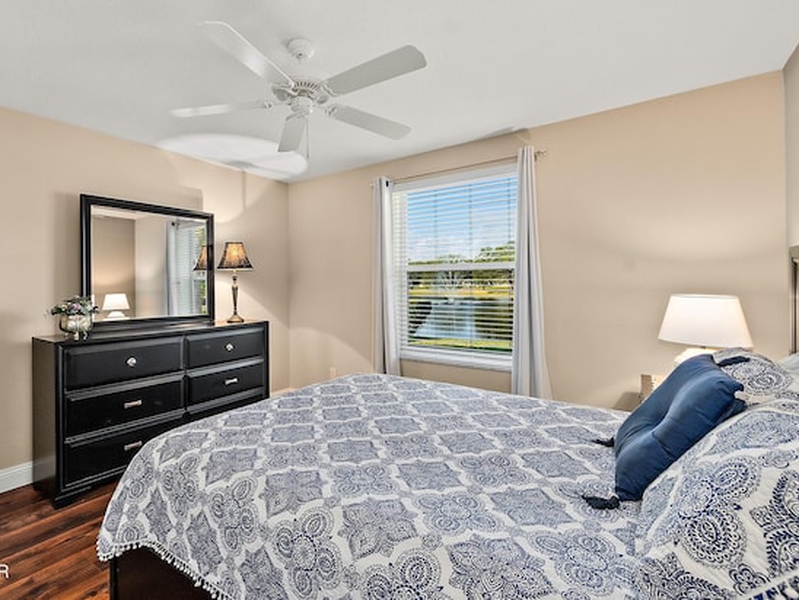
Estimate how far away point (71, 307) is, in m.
2.87
